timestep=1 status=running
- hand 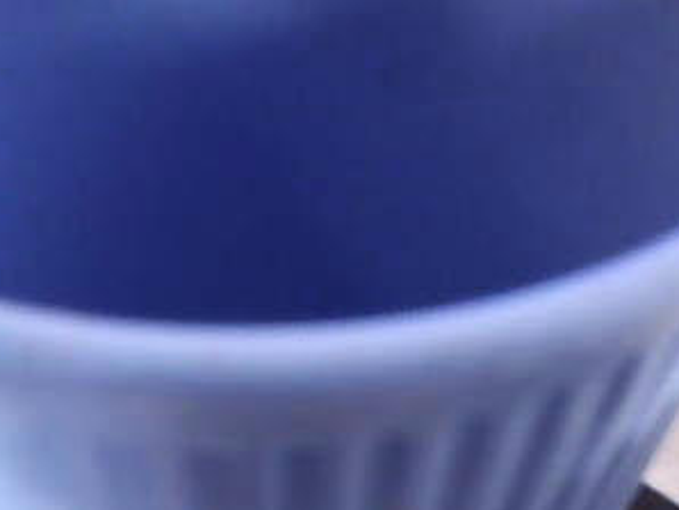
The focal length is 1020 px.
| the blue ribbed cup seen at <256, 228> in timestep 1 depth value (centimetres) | 12.9 |
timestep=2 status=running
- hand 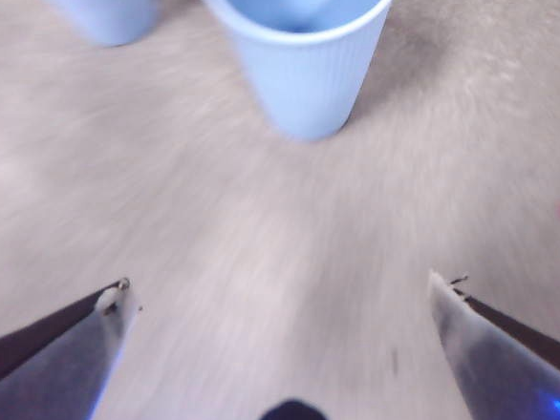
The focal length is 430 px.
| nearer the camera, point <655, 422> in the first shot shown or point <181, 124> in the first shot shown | point <655, 422> in the first shot shown |
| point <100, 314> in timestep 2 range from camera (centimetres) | 9.3 |
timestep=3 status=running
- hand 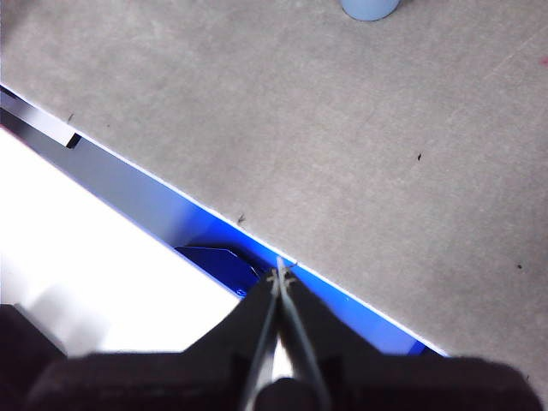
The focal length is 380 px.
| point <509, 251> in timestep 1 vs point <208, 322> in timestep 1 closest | point <509, 251> in timestep 1 |
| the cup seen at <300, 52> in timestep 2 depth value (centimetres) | 18.4 |
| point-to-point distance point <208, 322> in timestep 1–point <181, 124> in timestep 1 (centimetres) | 2.9 |
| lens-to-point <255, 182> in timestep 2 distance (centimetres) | 27.0 |
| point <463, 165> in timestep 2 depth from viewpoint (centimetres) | 26.0 |
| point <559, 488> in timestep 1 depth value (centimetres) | 6.5 |
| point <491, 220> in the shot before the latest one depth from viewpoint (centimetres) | 24.9 |
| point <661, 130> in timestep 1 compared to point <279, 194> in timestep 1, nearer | point <661, 130> in timestep 1 |
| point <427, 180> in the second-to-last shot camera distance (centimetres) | 25.9 |
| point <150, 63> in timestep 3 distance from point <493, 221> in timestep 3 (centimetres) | 36.1 |
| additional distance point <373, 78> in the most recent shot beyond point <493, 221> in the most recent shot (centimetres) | 4.9 |
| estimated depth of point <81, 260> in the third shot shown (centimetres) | 37.8 |
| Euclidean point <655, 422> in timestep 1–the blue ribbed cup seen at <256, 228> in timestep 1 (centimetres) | 6.9 |
